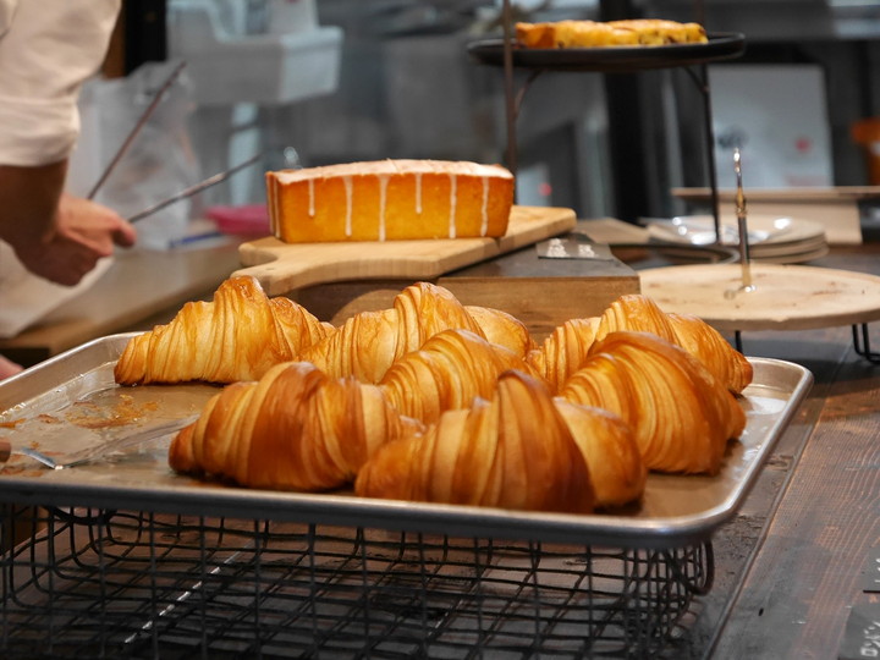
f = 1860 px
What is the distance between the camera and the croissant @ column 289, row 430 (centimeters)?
97 centimeters
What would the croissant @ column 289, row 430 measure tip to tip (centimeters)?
13 centimeters
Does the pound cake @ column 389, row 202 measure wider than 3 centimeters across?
yes
